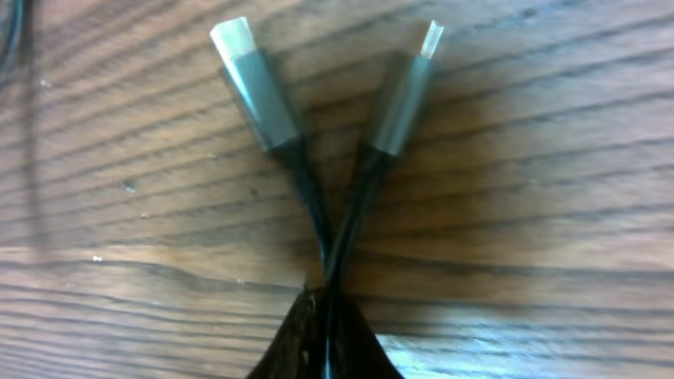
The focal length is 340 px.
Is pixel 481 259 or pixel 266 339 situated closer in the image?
pixel 481 259

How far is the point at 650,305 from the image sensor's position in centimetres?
7.7

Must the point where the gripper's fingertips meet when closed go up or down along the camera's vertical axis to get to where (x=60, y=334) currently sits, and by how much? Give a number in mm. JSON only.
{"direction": "down", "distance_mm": 20}

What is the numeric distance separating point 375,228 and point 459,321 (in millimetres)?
33

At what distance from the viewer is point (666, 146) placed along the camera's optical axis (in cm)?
6.9

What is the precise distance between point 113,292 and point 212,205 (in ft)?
0.176

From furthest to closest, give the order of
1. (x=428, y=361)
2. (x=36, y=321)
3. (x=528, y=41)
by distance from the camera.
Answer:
(x=36, y=321) → (x=428, y=361) → (x=528, y=41)

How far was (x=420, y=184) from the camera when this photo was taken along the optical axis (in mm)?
83

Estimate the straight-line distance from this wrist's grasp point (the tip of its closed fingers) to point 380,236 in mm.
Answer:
26

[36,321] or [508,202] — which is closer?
[508,202]

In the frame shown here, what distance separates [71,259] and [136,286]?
27 mm

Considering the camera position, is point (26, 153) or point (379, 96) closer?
point (379, 96)

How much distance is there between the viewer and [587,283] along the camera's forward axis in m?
0.079

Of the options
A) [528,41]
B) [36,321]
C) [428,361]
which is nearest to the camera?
[528,41]

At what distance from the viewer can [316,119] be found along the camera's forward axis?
85 millimetres

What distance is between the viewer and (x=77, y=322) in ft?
0.406

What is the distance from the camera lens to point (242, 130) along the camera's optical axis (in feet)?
0.296

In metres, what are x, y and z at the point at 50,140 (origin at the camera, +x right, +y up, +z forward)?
(-0.089, 0.015, 0.107)

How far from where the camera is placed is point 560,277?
8.0 cm

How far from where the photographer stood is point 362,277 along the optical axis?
3.62 inches

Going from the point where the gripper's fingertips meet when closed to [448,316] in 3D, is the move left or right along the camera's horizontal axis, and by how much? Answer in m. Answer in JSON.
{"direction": "right", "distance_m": 0.030}

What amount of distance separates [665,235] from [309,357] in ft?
0.260

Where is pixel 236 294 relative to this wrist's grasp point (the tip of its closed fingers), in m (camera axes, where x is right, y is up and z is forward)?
(-0.029, 0.003, 0.009)

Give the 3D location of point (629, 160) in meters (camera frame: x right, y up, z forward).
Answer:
(0.062, 0.006, 0.071)

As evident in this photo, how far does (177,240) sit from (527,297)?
3.86 inches

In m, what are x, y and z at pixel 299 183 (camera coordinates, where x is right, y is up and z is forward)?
(-0.009, 0.001, 0.087)

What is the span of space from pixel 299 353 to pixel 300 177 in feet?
0.135
